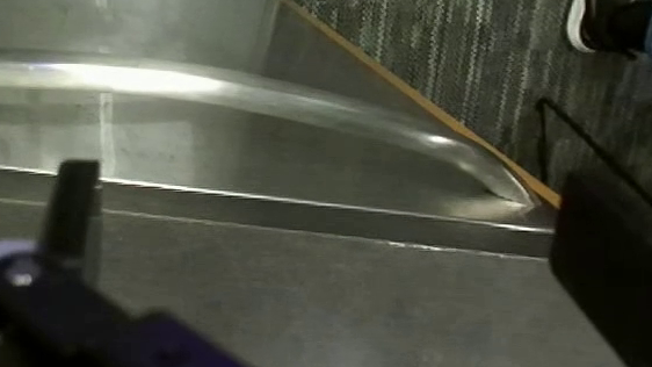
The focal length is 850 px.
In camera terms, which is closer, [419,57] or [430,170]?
[430,170]

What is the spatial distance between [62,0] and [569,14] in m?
1.074

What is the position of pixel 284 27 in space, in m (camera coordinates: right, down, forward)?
(-0.050, -0.191, 1.034)

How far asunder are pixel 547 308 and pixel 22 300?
20.92 inches

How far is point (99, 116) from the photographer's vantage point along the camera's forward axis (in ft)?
1.730

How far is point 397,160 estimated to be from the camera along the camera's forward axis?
0.617 metres

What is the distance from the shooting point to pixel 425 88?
5.206ft

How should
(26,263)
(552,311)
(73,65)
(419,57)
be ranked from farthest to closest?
1. (419,57)
2. (552,311)
3. (73,65)
4. (26,263)

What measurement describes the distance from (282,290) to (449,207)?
0.146 meters

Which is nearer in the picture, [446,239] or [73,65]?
[73,65]

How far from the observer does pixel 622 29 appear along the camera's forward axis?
157.2cm

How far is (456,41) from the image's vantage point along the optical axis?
1572mm

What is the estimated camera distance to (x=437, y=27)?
1.542 metres

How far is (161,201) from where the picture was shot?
47.6 centimetres

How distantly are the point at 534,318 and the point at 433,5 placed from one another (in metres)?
1.004

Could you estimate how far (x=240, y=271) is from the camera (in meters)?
0.501

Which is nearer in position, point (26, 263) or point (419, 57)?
point (26, 263)

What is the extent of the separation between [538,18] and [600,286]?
1536mm

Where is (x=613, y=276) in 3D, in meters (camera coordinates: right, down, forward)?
(0.046, 0.015, 0.153)

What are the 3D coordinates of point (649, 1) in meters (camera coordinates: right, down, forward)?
(0.537, -0.311, 1.532)

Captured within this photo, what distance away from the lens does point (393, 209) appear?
22.38 inches

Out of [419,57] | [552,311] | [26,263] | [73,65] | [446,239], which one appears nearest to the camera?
[26,263]

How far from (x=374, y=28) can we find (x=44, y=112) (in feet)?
3.392
